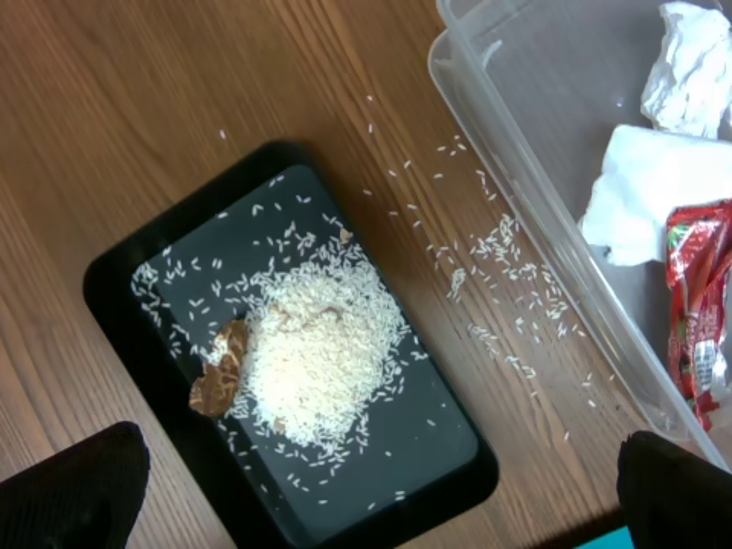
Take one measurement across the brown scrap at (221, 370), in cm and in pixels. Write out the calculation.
True size ≈ 7.2 cm
Opposite edges: (203, 415), (242, 319)
Size in pixels = √((242 - 203)² + (415 - 319)²) = 104 px
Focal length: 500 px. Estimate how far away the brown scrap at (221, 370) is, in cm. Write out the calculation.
Depth = focal length × true size / size in pixels = 500 × 7.2 / 104 = 34.6 cm
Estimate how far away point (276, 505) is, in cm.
37.6
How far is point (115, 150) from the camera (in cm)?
36.6
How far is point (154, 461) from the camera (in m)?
0.383
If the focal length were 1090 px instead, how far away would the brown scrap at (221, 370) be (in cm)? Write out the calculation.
Depth = focal length × true size / size in pixels = 1090 × 7.2 / 104 = 75.5 cm
